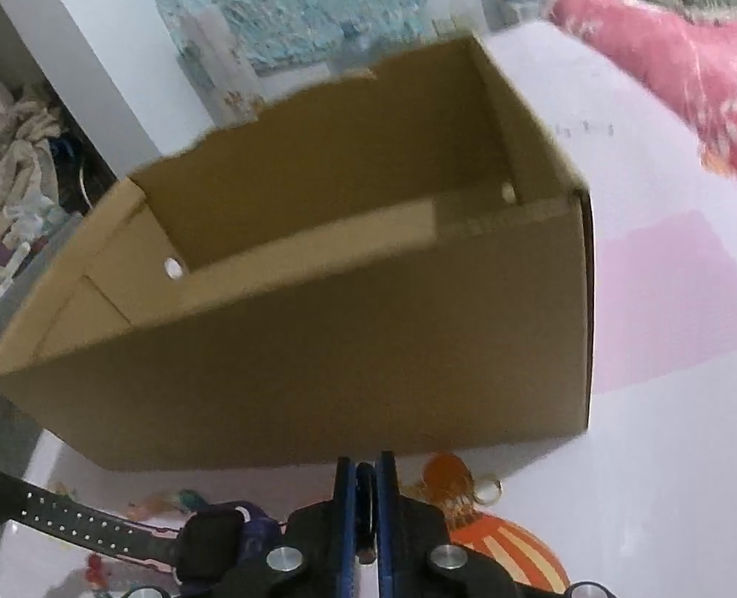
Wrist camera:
The z-distance from the camera to the surface at x=618, y=34 is 420 mm.
Looking through the camera, the surface at x=492, y=39 is about 604 mm away.
The z-distance from the camera to the surface at x=316, y=62 is 1881 mm.
The surface at x=45, y=468 and the surface at x=429, y=321 sit about 360 mm from each other.
The distance from the camera to the surface at x=365, y=406 is 165 mm.
In this image, the depth of the surface at x=45, y=468 is roughly 294 mm.
